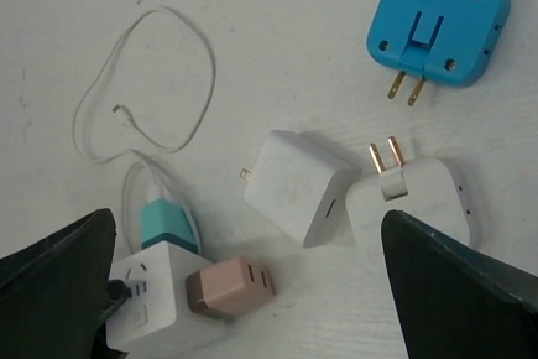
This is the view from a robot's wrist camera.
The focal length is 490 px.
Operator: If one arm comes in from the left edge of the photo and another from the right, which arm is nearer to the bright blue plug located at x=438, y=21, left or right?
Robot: Right.
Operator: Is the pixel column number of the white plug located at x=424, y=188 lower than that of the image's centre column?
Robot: No.
